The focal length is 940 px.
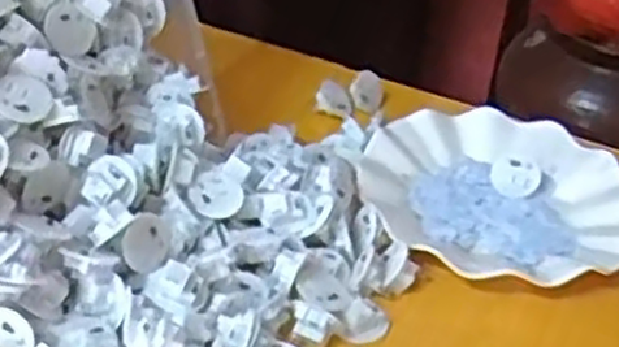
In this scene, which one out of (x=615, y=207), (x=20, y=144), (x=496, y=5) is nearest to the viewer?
(x=20, y=144)

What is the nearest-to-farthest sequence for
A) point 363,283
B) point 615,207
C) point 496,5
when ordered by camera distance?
point 363,283
point 615,207
point 496,5

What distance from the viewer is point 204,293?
51.9 cm

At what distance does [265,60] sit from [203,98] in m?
0.20

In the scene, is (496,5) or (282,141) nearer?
(282,141)

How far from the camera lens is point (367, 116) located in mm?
745

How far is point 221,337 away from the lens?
0.50 meters

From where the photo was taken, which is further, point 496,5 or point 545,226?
point 496,5

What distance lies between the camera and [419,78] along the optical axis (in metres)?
1.51

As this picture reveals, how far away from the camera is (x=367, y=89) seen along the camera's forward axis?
75.5 centimetres

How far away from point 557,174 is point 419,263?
0.505 ft

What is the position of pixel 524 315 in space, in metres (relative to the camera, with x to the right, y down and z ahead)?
(0.133, 0.088, 0.588)

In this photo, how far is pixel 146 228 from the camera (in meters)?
0.52

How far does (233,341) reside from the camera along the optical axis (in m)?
0.50

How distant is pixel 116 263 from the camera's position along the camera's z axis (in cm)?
50.5

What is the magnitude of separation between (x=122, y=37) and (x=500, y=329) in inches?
11.73

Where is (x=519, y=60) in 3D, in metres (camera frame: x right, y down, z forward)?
(0.286, -0.155, 1.293)

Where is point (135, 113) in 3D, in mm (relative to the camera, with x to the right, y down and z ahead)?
(-111, -38, 596)

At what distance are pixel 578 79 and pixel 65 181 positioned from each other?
2.898 feet

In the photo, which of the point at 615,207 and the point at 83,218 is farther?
the point at 615,207

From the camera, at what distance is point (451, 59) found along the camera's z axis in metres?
1.47

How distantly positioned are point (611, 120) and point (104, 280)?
2.963 feet

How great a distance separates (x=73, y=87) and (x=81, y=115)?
0.02 m
